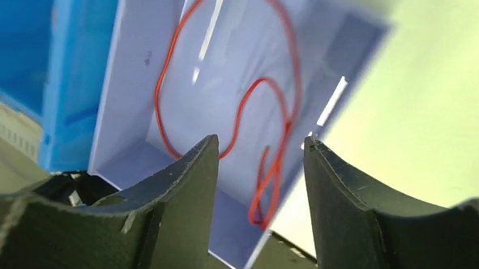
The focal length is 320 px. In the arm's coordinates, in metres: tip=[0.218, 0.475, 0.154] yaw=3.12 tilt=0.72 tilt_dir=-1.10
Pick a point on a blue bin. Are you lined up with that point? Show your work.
Blue bin: at (53, 64)
Where the gripper would land if lowered vertically: (319, 90)
Offset right in the image ~ -0.148 m
Offset up in the image ~ 0.029 m
Image right, in the arm's axes = (cos(yaw), sin(yaw)) = (cos(3.12), sin(3.12)) = (-1.000, 0.022)
Image up, in the arm's axes = (-sin(yaw), cos(yaw)) = (-0.022, -1.000)
Move = offset right * image right + offset up * image up = -0.148 * (-1.000, 0.022) + 0.029 * (-0.022, -1.000) = (0.147, -0.032) m
Target = tip + move = (0.218, 0.475) + (0.147, -0.032) = (0.365, 0.443) m
Length of the move = sqrt(0.147**2 + (-0.032)**2) = 0.150 m
Lined up (within 0.02 m)? 0.150 >= 0.02, so no
